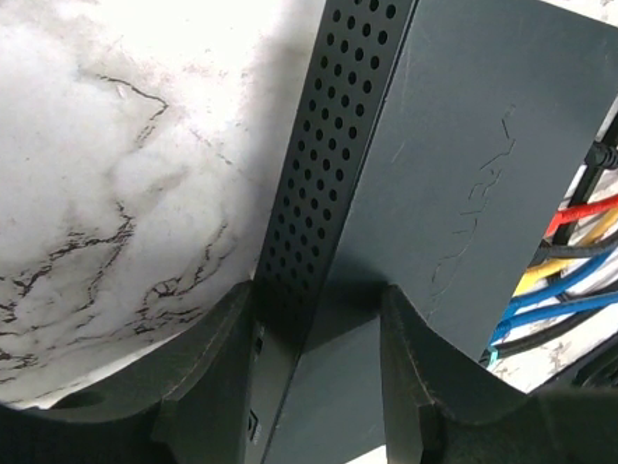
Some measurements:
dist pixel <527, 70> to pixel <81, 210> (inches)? 4.2in
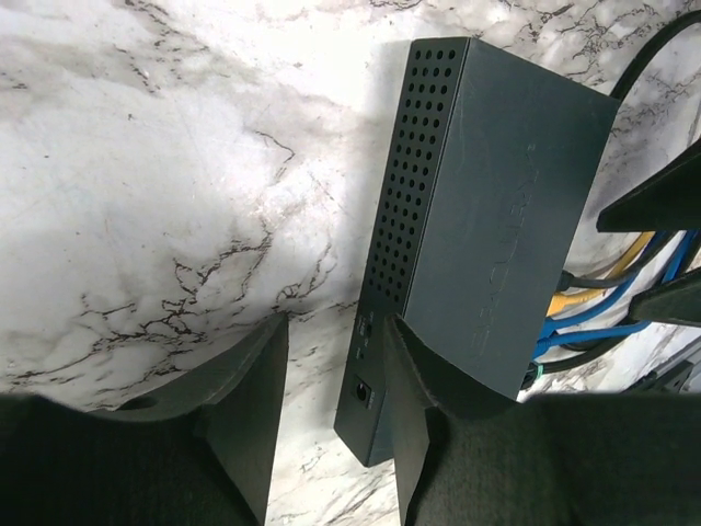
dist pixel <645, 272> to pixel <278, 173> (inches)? 12.6in
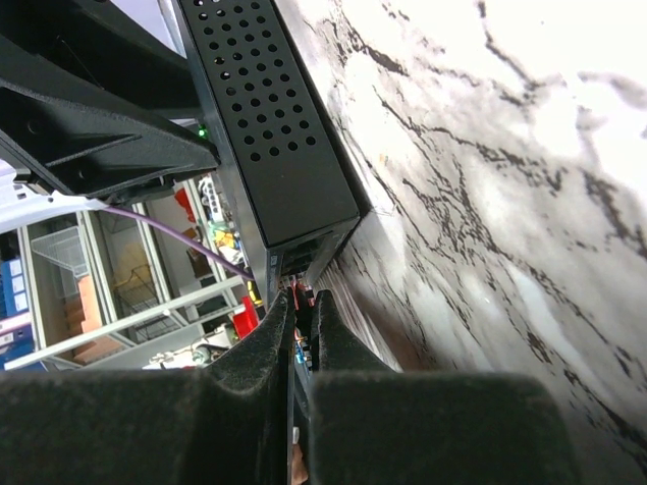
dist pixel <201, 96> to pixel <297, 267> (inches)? 2.9in
